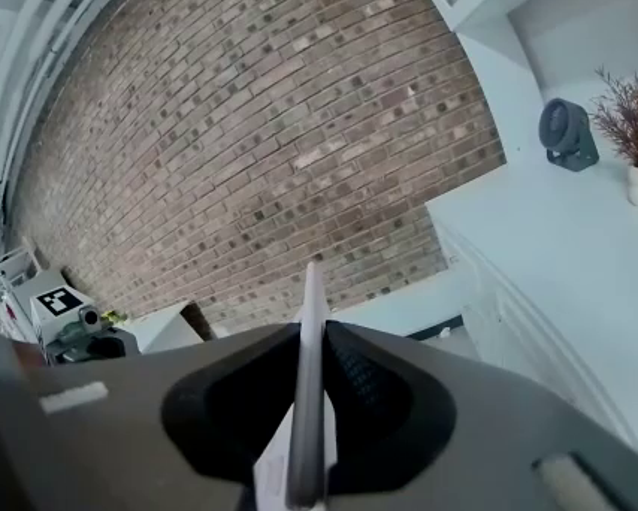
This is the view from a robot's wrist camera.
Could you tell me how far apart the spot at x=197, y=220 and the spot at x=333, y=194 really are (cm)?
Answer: 68.6
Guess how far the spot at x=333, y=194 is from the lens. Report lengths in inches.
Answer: 35.9
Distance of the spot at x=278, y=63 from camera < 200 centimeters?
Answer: Yep.
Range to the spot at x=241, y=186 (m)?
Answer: 0.932
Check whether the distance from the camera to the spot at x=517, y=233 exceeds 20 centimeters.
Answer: Yep.
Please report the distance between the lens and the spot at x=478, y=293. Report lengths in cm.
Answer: 56.9
